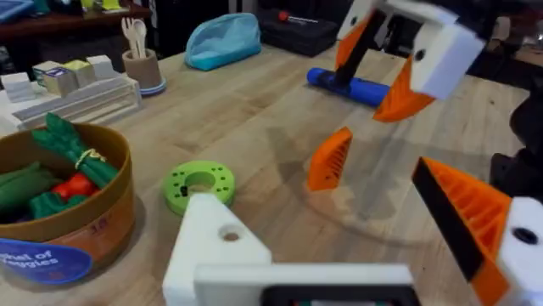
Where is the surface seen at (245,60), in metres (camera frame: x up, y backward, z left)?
(0.236, -0.766, 0.058)

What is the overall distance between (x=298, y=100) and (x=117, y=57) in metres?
2.322

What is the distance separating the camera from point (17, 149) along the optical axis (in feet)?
0.995

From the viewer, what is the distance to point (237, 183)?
41.5 cm

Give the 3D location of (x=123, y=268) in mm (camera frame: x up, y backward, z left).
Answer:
(-110, -304, 144)

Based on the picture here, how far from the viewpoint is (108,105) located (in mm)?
503

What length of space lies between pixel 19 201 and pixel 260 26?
0.725 m

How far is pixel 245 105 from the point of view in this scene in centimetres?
58.6

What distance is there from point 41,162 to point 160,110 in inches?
9.65

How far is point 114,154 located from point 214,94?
0.308m

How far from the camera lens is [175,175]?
0.393 metres

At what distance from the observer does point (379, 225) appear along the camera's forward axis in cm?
37.6

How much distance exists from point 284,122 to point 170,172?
22.1cm

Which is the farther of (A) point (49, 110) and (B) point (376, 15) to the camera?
(A) point (49, 110)

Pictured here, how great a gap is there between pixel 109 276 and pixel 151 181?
0.136 metres

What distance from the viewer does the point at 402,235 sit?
36.7 cm

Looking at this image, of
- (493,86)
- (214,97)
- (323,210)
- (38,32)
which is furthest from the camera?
(38,32)

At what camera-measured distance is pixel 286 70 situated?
73.4 centimetres

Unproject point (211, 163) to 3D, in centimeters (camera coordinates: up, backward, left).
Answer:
(-1.0, -41.2, 7.7)

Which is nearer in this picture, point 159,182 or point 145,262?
point 145,262

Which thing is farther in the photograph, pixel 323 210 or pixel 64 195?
pixel 323 210

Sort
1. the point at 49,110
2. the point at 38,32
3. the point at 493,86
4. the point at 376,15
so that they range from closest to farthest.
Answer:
the point at 376,15
the point at 49,110
the point at 493,86
the point at 38,32

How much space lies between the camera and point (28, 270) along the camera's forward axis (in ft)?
0.837
